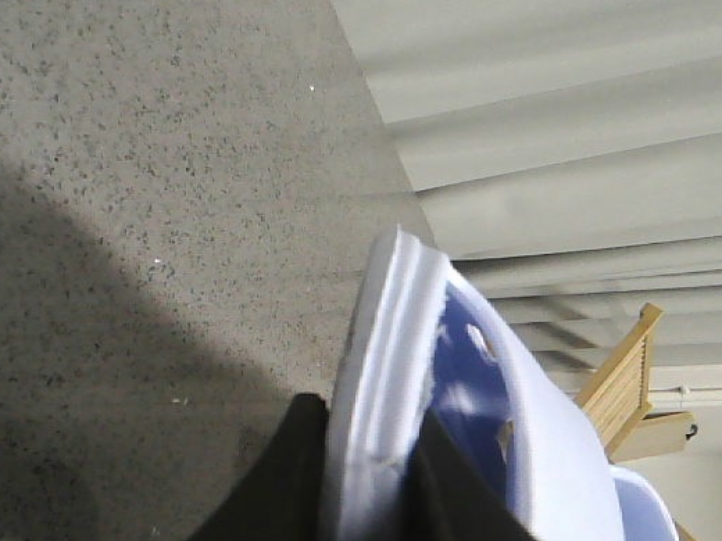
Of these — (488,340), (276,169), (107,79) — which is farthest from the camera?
(276,169)

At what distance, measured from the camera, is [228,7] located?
38.0 cm

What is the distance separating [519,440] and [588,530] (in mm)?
25

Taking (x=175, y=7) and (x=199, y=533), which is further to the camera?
(x=175, y=7)

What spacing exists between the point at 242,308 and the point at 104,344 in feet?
0.370

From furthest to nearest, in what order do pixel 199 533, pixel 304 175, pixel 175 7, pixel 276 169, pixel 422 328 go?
pixel 304 175, pixel 276 169, pixel 175 7, pixel 422 328, pixel 199 533

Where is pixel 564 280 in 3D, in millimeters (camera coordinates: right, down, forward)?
(299, 15, 1011)

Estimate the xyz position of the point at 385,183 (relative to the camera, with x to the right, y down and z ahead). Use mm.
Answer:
(24, -86, 671)

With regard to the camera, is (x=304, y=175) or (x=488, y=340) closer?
(x=488, y=340)

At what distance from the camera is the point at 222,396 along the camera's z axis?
0.342 meters

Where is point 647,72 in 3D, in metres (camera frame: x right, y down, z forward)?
(0.271, -0.187, 0.648)

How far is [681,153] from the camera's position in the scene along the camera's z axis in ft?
2.413

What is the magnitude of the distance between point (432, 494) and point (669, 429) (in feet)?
5.479

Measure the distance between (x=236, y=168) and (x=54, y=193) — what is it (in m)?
0.143

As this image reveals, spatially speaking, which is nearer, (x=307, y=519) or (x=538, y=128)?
(x=307, y=519)

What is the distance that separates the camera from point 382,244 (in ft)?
0.377

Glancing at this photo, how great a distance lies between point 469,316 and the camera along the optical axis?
5.51 inches

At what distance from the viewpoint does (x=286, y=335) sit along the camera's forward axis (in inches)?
16.57

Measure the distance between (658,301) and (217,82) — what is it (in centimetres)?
88.1

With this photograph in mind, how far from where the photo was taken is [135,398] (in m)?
0.276

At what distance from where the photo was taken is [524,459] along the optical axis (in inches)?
4.89

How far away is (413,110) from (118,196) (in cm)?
43.5

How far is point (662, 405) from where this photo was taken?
1436 mm
